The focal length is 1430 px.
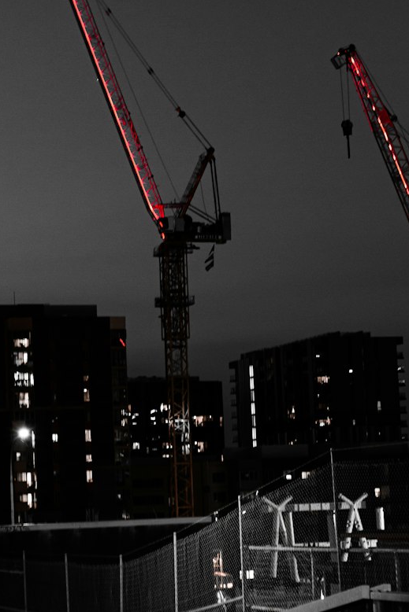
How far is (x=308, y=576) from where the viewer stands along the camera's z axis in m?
30.5

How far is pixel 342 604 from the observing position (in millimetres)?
22274

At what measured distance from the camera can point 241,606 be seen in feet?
93.4

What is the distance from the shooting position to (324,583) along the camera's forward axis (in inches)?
1022

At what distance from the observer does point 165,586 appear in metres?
35.7

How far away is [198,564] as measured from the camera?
104 feet

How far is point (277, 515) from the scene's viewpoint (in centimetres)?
3015

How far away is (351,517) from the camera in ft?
114

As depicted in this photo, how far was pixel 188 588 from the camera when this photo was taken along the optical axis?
1325 inches
